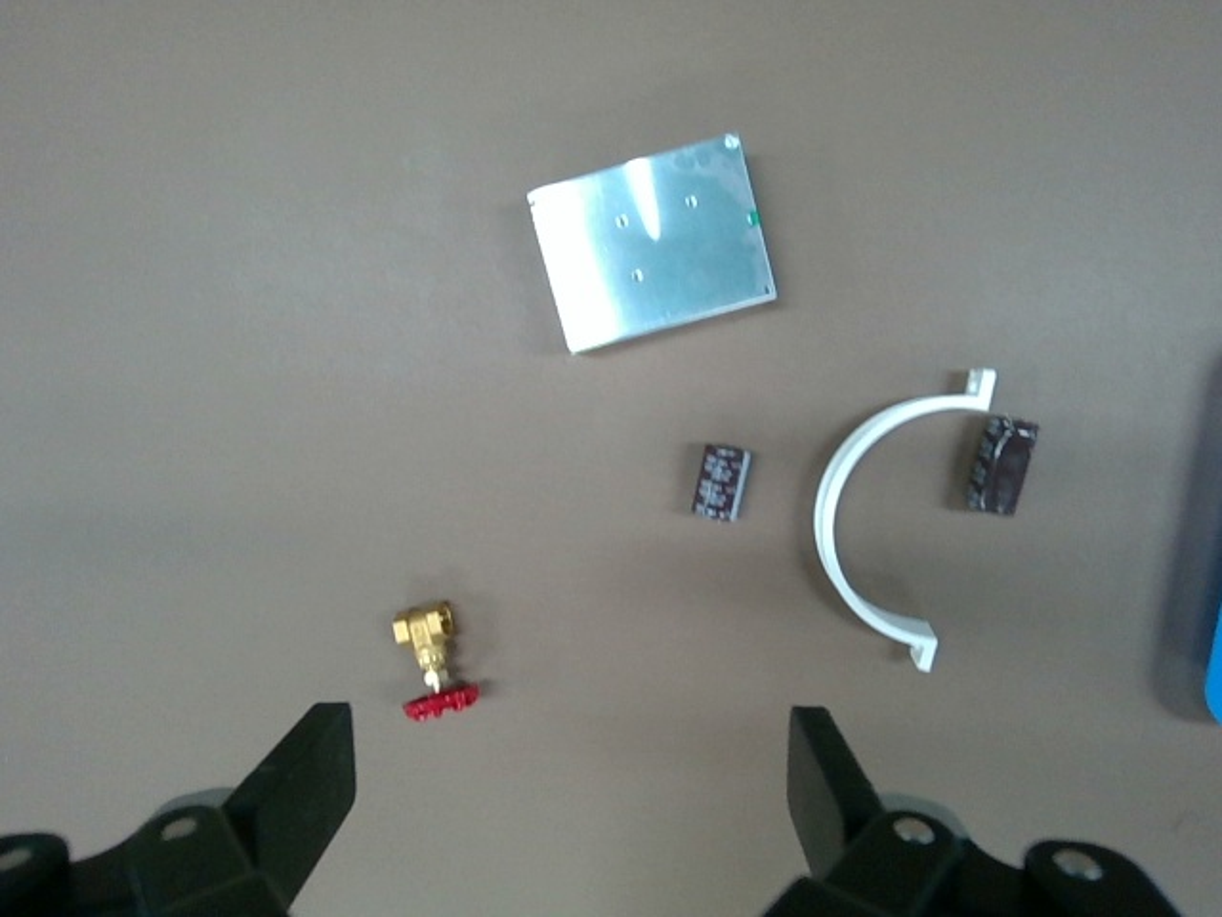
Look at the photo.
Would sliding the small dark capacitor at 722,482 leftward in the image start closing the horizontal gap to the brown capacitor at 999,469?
No.
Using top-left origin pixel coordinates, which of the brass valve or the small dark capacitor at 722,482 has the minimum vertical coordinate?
The small dark capacitor.
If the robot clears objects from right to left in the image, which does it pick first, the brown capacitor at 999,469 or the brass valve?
The brown capacitor.
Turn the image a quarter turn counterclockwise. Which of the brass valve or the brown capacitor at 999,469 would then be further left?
The brown capacitor.
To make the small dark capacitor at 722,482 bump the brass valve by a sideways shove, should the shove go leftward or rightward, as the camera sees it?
Leftward.
